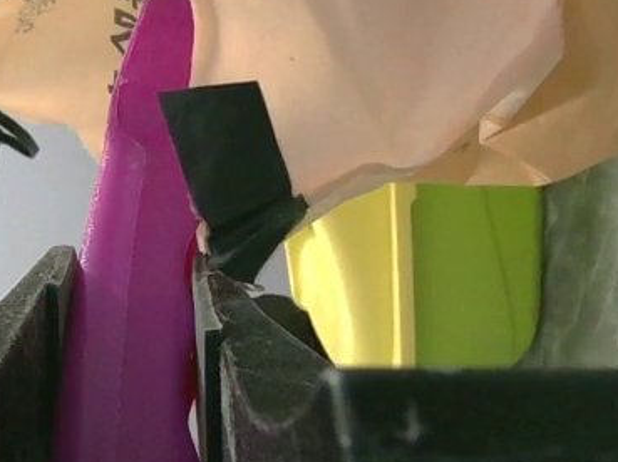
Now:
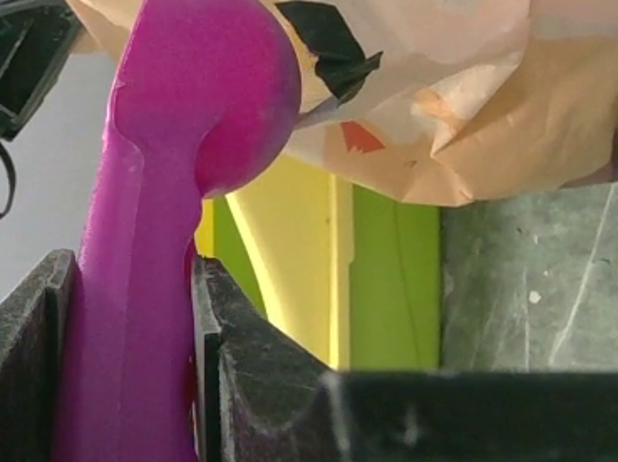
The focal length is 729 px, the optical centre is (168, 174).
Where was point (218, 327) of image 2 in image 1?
on the gripper
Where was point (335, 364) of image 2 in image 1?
[397, 318]
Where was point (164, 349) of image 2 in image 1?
moved
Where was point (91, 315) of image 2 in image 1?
on the gripper
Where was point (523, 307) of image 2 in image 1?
out of view
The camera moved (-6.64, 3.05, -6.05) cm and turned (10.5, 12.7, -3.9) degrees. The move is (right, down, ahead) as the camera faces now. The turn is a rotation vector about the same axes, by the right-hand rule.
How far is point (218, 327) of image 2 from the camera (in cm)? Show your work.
Same point in image 1: it moves with the camera, so can't triangulate
Depth by eye ≈ 10.1 cm
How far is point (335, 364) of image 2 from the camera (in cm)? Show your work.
Same point in image 1: (397, 318)
Lens distortion: small
With the camera's turn undone = (397, 318) rotated by (-10.5, -12.7, 3.9) degrees = (221, 465)
Disparity in x = 221 - 335 = -114 px
Pixels from centre = 221 - 168 = 53 px
Depth = (focal length · move right - pixels from centre · move ahead) / disparity = (729 · (-6.64) - 53 · (-6.05)) / (-114) = (-4840.56 - (-320.65)) / (-114) = -4519.91 / (-114) = 39.6 cm
